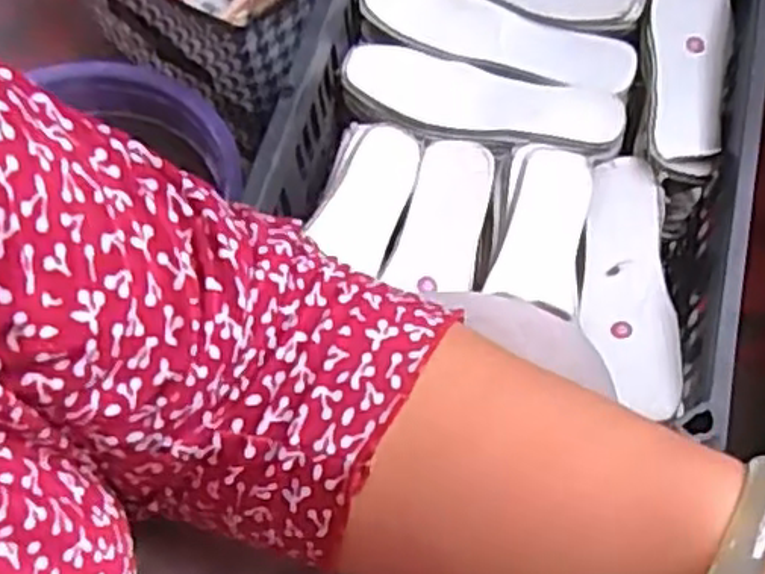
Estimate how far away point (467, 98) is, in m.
0.734
